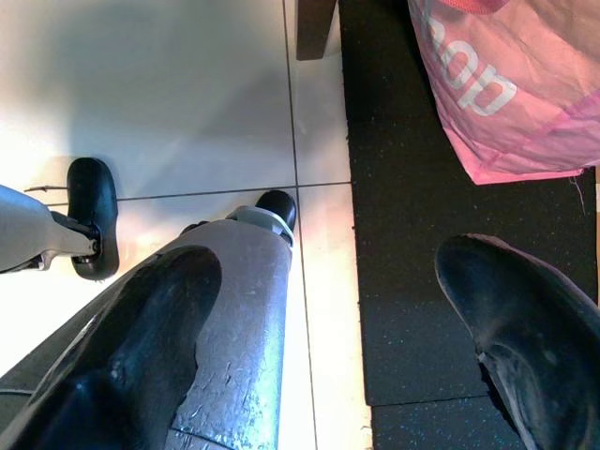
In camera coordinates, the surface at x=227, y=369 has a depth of 10.9 cm.
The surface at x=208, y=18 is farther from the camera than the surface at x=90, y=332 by 50.6 cm.
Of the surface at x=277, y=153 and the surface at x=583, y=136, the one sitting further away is the surface at x=277, y=153.
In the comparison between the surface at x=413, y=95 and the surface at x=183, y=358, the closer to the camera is the surface at x=183, y=358.
